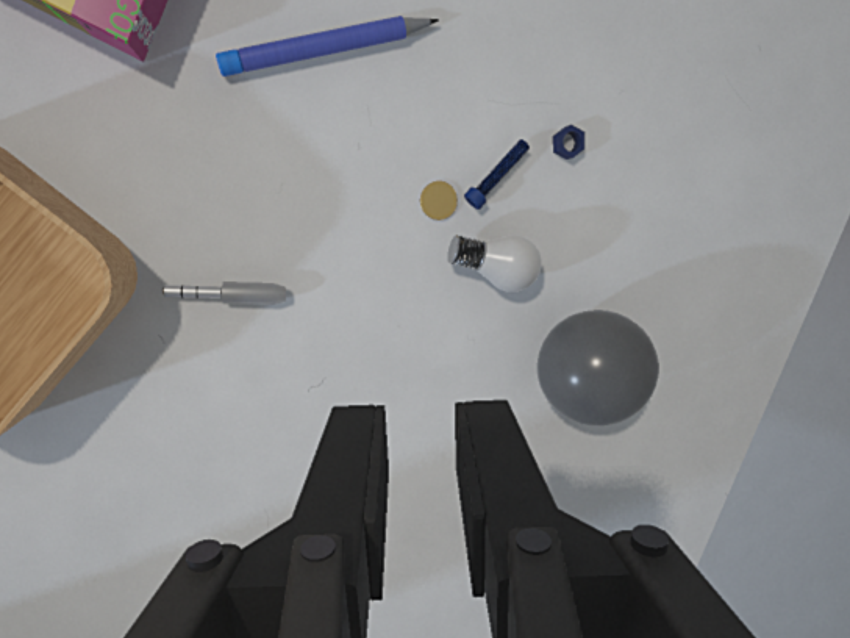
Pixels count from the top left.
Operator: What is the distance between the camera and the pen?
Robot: roughly 29.4 cm
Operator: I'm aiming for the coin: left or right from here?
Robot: right
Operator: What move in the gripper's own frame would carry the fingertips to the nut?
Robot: right by 9.5 cm, up by 4.6 cm, forward by 25.1 cm
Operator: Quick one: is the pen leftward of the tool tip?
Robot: yes
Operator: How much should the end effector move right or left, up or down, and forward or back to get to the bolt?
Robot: right by 4.6 cm, up by 2.9 cm, forward by 23.3 cm
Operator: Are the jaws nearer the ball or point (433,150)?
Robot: the ball
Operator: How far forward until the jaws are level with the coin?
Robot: roughly 23.1 cm
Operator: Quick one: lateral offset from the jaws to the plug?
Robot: left by 9.6 cm
